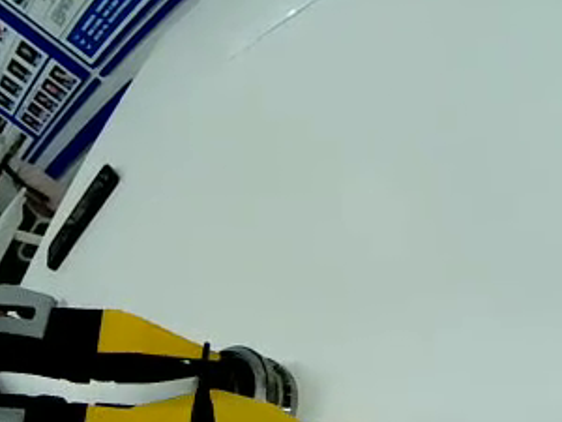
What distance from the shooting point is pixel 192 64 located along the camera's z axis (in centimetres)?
55.6

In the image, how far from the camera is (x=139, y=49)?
2284 mm

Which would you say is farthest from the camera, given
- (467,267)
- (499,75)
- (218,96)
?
(218,96)

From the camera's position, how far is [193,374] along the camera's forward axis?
14.0 cm

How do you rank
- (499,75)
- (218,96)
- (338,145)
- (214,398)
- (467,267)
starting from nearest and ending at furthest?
(214,398)
(467,267)
(499,75)
(338,145)
(218,96)

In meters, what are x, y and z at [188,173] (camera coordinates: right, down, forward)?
(-0.078, -0.032, 0.329)

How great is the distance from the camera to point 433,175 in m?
0.157

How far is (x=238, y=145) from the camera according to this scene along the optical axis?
29.4 cm

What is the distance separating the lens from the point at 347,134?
0.213 metres

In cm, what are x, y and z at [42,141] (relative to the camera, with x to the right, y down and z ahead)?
(-203.5, -61.1, 294.7)

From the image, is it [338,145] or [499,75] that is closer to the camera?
[499,75]

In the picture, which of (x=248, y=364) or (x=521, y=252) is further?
(x=248, y=364)

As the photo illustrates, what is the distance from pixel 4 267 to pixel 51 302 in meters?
2.001

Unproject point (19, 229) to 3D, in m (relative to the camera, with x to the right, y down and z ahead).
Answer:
(-1.297, 0.098, 1.681)

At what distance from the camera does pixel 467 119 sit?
159 millimetres

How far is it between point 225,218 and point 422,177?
13.0cm

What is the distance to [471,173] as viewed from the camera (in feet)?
0.471

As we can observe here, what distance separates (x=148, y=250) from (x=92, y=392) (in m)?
0.118

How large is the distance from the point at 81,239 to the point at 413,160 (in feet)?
1.354

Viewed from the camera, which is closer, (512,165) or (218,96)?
(512,165)

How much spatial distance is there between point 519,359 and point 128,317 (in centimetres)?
13.7

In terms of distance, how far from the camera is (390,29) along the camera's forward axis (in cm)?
24.4

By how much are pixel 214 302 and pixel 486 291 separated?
0.137 m
